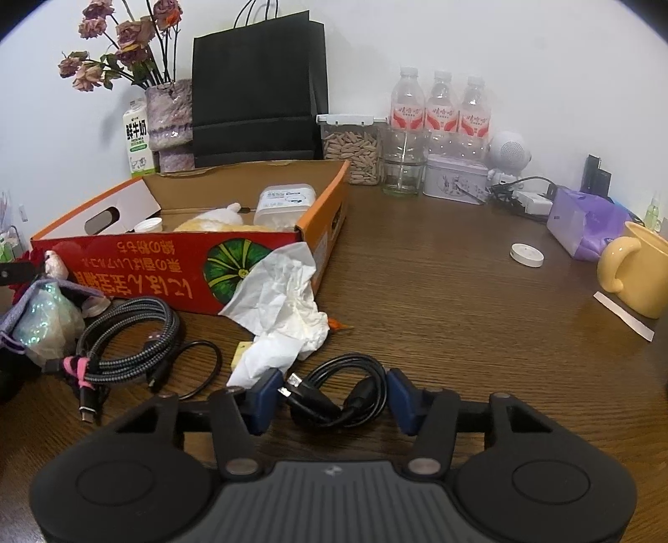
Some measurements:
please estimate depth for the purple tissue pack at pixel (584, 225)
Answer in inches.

11.2 inches

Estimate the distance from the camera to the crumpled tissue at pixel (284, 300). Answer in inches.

6.9 inches

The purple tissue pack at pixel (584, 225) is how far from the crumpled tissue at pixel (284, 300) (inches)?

14.5 inches

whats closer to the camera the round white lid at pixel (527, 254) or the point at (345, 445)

The point at (345, 445)

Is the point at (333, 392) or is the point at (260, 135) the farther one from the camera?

The point at (260, 135)

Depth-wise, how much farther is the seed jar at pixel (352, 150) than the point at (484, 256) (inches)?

7.0 inches

